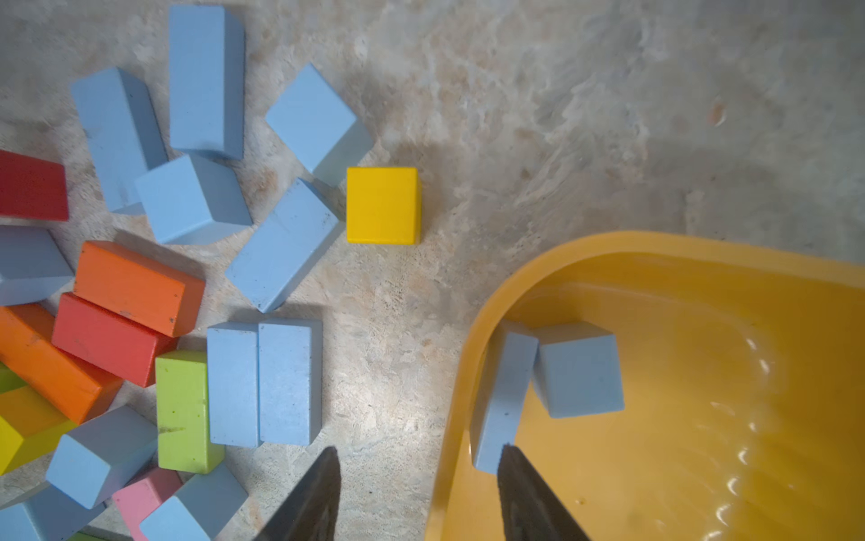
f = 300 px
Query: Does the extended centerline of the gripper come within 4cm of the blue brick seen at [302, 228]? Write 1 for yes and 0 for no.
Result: 0
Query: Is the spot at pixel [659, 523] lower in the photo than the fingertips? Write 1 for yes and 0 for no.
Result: 1.
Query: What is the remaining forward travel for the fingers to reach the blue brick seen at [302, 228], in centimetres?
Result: 8.2cm.
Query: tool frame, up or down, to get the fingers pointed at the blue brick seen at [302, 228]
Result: Up.
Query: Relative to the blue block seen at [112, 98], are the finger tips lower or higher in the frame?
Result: Lower.
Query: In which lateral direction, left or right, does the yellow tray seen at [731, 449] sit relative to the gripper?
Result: Right.
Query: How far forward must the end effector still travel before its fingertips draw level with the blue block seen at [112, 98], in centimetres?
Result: 11.3cm.
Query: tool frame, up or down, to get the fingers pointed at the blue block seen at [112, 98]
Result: Up.
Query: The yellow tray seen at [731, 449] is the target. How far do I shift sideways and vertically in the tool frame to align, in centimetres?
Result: Right: 15.4cm / down: 4.7cm.
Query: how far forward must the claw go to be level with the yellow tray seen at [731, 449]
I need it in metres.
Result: 0.039m.
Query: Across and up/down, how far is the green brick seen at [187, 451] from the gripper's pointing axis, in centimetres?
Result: Left: 13.1cm / down: 6.5cm.
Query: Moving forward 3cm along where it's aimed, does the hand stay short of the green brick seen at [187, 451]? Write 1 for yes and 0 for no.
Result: 1
